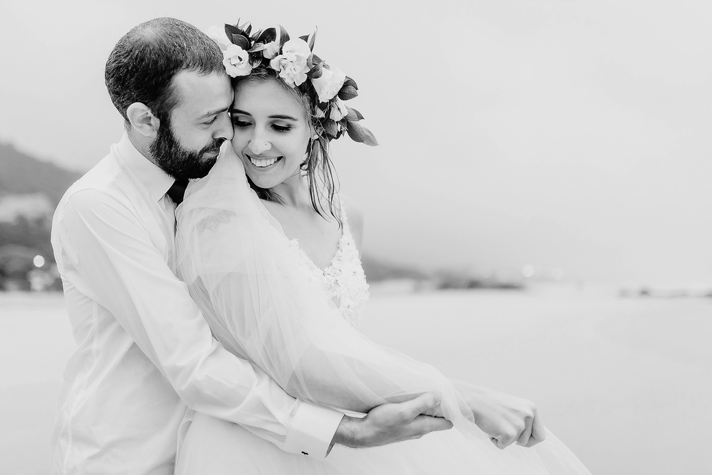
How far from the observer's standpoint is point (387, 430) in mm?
1283

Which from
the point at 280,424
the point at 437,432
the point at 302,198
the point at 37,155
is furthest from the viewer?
the point at 37,155

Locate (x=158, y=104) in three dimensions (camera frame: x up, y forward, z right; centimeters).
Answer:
(29, 142, -43)

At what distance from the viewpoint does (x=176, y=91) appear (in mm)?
1404

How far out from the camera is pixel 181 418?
1.41 meters

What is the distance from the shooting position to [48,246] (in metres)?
4.33

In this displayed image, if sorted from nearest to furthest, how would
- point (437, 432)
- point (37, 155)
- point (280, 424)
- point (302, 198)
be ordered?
point (280, 424) < point (437, 432) < point (302, 198) < point (37, 155)

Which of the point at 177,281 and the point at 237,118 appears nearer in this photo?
the point at 177,281

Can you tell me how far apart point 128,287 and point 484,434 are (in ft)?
2.51

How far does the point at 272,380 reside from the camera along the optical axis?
1.33 m

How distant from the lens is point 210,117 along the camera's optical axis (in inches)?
56.9

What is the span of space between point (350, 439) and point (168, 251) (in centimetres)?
56

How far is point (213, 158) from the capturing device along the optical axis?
4.95ft

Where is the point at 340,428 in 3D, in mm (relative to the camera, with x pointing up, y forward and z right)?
(-374, 1286, -31)

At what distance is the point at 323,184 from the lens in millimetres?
1871

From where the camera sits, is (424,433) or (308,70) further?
(308,70)

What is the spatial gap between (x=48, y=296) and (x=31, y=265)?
0.83 ft

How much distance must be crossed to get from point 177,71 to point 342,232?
0.71 m

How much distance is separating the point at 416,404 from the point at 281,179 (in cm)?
67

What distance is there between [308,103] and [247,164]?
215mm

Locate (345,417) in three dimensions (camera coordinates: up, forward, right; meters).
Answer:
(-0.36, 1.30, -0.02)

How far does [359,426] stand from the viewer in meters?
1.29

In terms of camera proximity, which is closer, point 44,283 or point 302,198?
point 302,198
